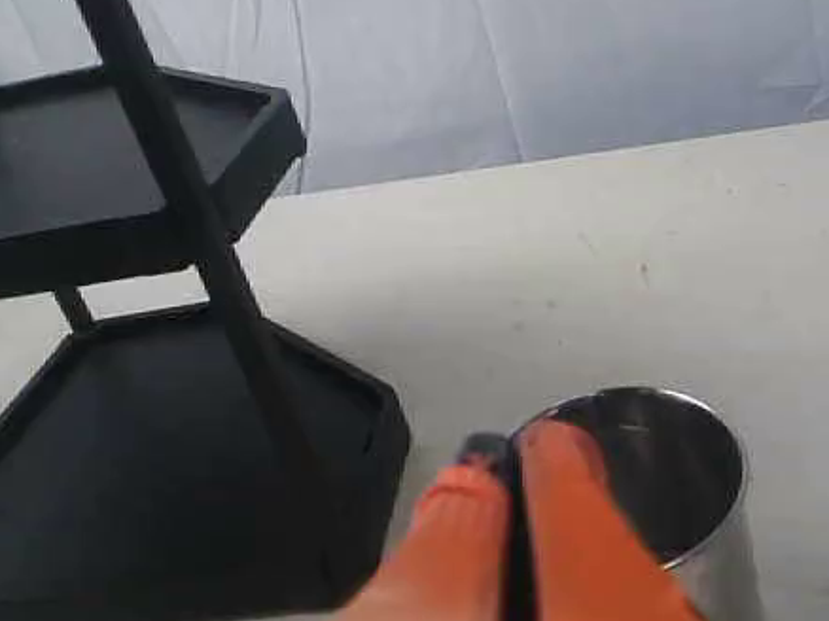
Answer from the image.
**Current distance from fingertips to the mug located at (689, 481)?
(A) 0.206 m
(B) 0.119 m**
(A)

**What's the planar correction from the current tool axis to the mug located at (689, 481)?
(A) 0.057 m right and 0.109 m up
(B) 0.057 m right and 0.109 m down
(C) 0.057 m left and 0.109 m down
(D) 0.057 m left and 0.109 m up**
(B)

